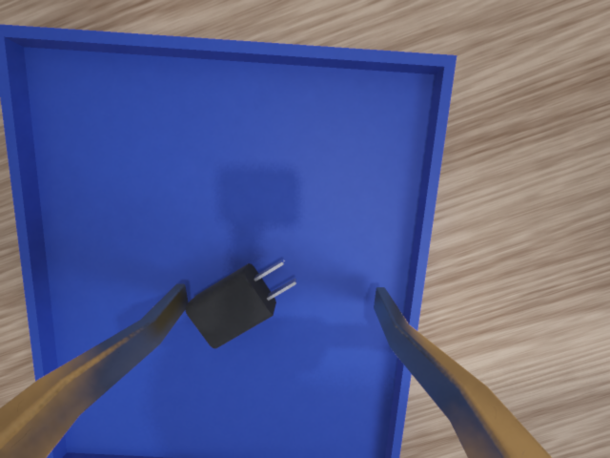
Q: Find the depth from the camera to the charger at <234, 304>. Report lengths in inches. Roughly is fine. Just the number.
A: 5
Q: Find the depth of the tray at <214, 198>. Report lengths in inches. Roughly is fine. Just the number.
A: 5
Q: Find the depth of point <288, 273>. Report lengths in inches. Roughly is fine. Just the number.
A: 6
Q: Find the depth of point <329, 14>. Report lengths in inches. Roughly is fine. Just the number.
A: 5
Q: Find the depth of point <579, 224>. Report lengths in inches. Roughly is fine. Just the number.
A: 6
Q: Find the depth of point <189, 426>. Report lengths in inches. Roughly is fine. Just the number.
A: 6
